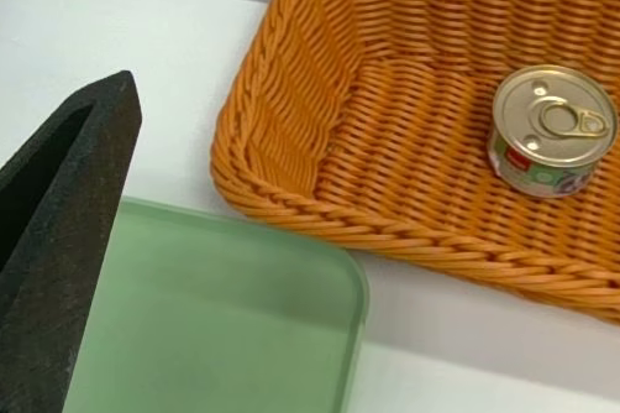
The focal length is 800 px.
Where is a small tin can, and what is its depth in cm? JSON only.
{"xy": [555, 118], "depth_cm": 43.0}
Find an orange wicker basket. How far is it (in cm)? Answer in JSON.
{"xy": [418, 6], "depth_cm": 47.1}
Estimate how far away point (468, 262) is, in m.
0.33
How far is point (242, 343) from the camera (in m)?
0.39
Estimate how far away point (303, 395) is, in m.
0.38
